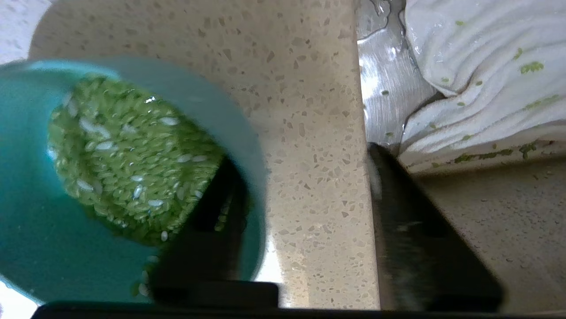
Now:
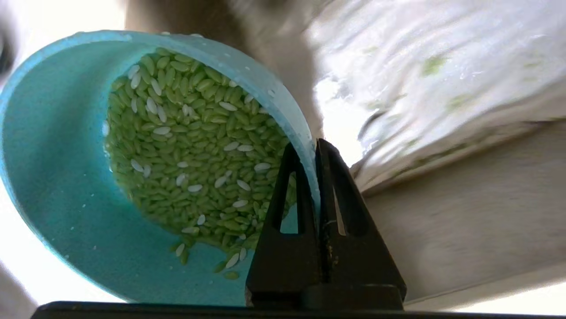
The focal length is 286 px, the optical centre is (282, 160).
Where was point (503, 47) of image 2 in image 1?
out of view
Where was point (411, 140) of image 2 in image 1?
[469, 134]
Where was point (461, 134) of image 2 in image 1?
[516, 139]
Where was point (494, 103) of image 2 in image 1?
[559, 113]
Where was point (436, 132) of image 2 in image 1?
[494, 131]
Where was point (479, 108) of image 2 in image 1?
[543, 115]
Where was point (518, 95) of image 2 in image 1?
out of view
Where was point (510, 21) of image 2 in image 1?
out of view
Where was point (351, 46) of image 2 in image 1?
[441, 8]
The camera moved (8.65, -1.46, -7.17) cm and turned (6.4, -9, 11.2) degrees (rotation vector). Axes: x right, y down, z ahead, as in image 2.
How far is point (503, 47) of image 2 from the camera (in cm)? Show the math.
Same point in image 1: out of view, so can't triangulate
Depth by eye ≈ 32.5 cm
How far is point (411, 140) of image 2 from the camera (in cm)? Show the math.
Same point in image 1: (469, 134)
Lens distortion: small
Without the rotation = (469, 134) rotated by (-6.4, 9, -11.2) degrees = (531, 120)
Shift in x = 531 - 411 = 120 px
Pixels from centre = 531 - 282 = 249 px
Depth = (focal length * move right - pixels from centre * move ahead) / shift = (286 * 8.65 - 249 * (-7.17)) / 120 = (2473.9 - (-1785.33)) / 120 = 4259.23 / 120 = 35.5 cm
